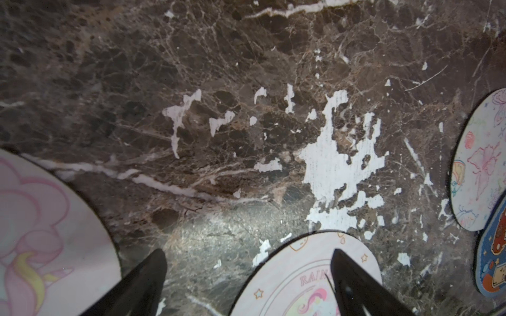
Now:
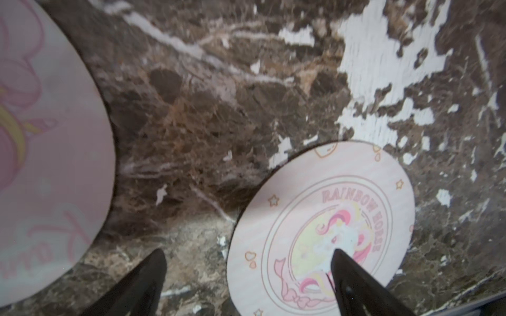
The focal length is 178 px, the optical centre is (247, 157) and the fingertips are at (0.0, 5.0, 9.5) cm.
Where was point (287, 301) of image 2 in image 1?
out of view
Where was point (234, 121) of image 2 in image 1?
[222, 235]
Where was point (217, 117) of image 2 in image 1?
[207, 235]
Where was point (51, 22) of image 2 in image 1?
[74, 194]
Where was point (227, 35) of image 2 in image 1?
[213, 176]
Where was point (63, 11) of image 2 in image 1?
[85, 184]
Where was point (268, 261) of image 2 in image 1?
out of view
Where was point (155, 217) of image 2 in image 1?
out of view
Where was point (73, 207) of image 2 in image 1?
out of view
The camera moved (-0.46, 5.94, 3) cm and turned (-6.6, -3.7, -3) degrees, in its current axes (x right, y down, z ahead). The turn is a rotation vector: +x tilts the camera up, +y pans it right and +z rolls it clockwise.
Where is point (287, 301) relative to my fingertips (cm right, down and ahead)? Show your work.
In image 1: out of view, so can't triangulate
Depth ≈ 15.6 cm
Right of the camera ≈ 3.5 cm
Down from the camera ≈ 11.9 cm
From the fingertips = (right, down, depth) − fingertips = (3.5, 11.9, 15.6) − (0.0, 5.0, 9.5) = (3.5, 6.9, 6.1) cm
If I closed now, would that point be between the fingertips? no
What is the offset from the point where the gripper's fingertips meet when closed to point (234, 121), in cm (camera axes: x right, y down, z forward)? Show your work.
In image 1: (222, 235)
Lens distortion: small, but non-square pixels can throw off triangulation
Depth ≈ 10.9 cm
Right of the camera = (x − centre x) × depth / focal length = (234 − 247) × 10.9 / 178 = -0.8 cm
Down from the camera = (y − centre y) × depth / focal length = (121 − 157) × 10.9 / 178 = -2.2 cm
From the fingertips = (right, down, depth) − fingertips = (-0.8, -2.2, 10.9) − (0.0, 5.0, 9.5) = (-0.8, -7.2, 1.4) cm
If I closed now, would that point be between the fingertips? no
